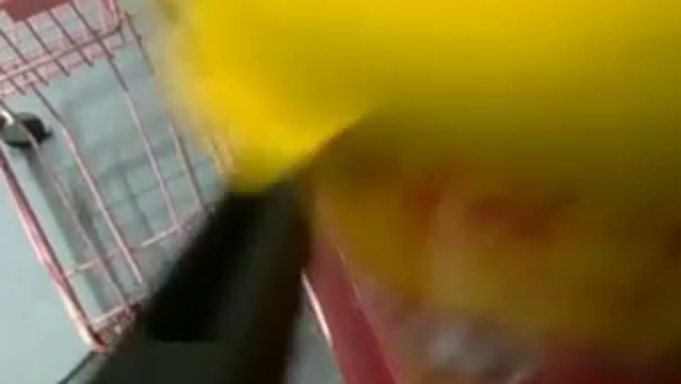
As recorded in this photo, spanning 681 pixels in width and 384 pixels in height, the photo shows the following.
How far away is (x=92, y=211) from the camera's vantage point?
138.4 cm

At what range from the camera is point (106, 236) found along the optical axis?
1352 mm

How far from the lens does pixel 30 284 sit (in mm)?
1341

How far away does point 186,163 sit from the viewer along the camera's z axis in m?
1.377

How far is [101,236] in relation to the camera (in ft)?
4.444

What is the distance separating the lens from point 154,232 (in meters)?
1.341

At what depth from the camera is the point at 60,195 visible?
4.633 feet

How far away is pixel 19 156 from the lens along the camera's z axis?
146.5 centimetres

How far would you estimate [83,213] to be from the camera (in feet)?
4.544
